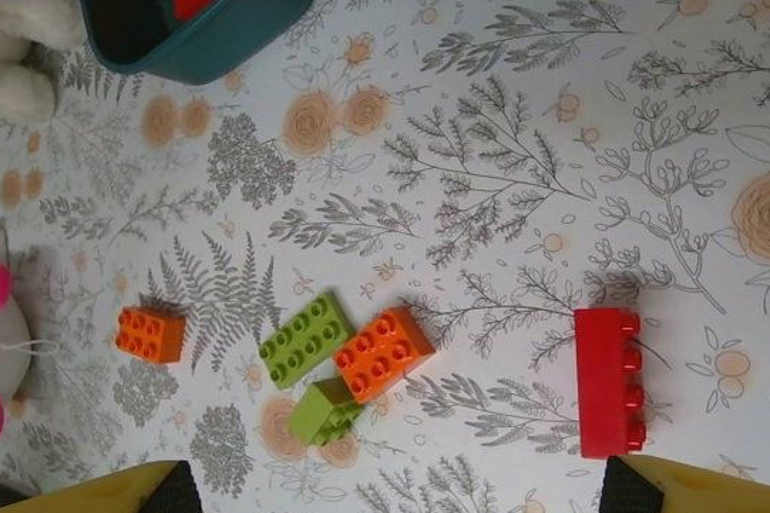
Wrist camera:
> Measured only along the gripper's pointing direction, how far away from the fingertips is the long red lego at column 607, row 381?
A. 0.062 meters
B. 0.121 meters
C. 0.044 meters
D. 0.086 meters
B
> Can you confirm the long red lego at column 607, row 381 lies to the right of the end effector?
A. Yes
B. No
A
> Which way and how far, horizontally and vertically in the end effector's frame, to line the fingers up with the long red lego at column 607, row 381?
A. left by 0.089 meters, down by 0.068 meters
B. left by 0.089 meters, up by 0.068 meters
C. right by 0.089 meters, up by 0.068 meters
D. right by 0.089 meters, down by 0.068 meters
D
